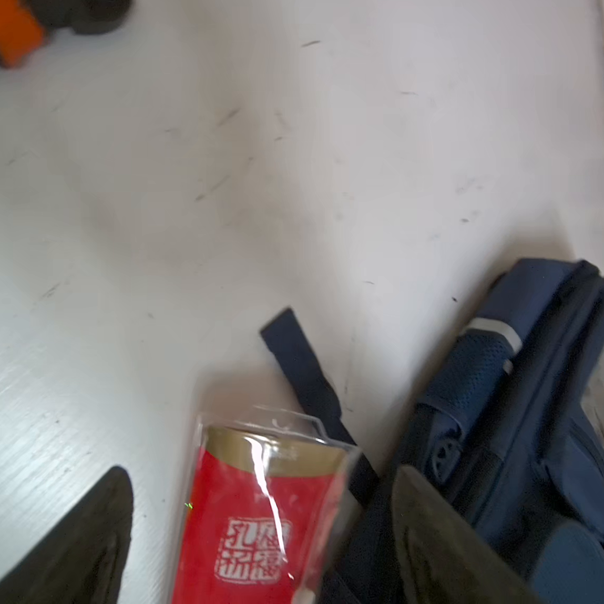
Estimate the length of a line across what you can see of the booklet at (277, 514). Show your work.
True size ~ 7.9 cm
Endpoints: (188, 500), (333, 523)
Size in the image = sqrt((333 - 188)**2 + (523 - 500)**2) = 147 px
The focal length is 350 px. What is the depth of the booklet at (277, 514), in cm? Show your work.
Distance from the camera = focal length * true size / size in the image = 350 * 7.9 / 147 = 18.8 cm
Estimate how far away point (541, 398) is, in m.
0.271
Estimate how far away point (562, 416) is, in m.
0.263
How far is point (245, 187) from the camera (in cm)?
19.5
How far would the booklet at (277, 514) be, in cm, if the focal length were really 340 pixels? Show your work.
Distance from the camera = focal length * true size / size in the image = 340 * 7.9 / 147 = 18.3 cm
